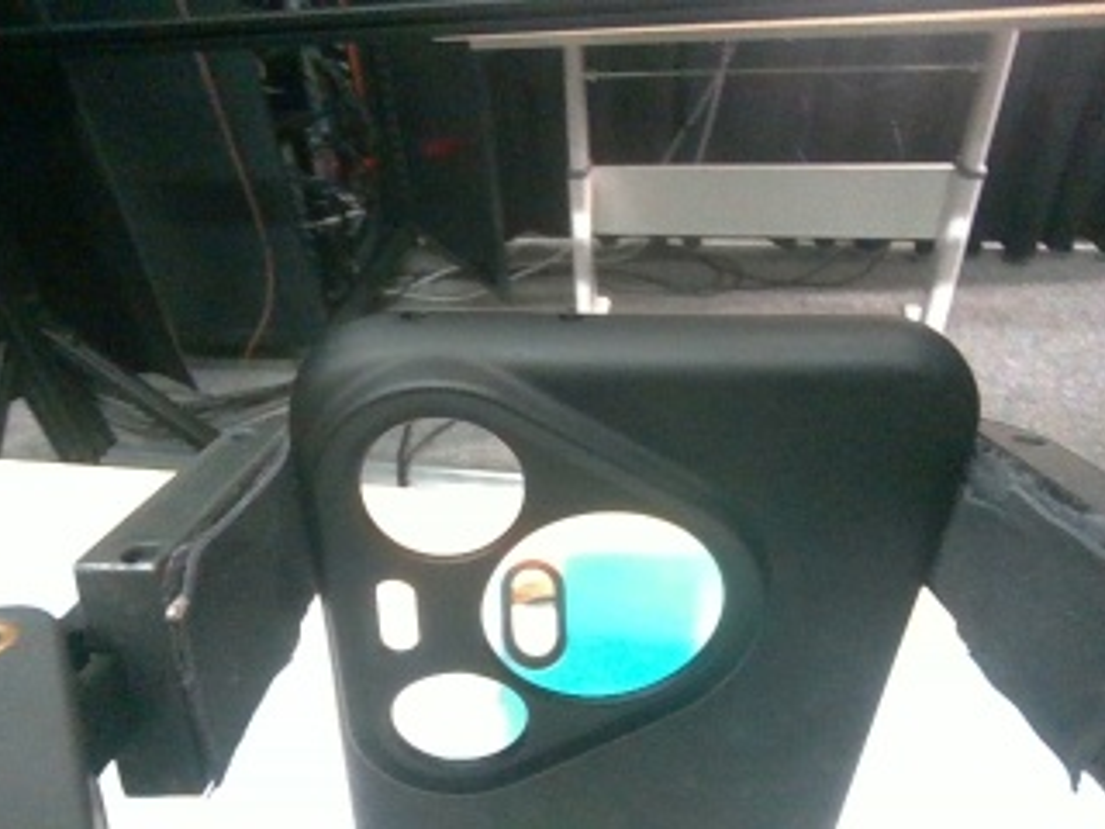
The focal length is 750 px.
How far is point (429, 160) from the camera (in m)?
1.825
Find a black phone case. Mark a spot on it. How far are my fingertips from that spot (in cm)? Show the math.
Where the fingertips would meet: at (603, 456), depth ≈ 11.2 cm
Black phone case: at (768, 430), depth ≈ 8.2 cm
Forward = object depth - fingertip depth = 8.2 - 11.2 = -3.0 cm
Right of the fingertips ≈ 1.6 cm
Down from the fingertips ≈ -0.5 cm
Total distance = √(forward² + right² + down²) = √((-3.0)² + 1.6² + (-0.5)²) = 3.4 cm
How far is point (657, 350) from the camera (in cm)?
8.0
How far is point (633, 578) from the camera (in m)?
0.087
